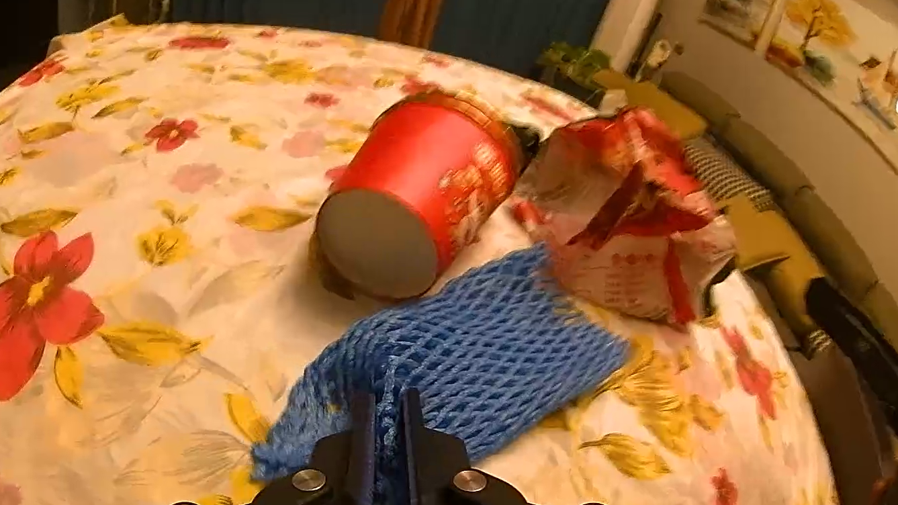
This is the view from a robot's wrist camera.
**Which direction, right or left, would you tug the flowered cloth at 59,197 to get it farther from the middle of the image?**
left

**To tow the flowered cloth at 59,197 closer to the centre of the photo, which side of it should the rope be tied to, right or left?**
right

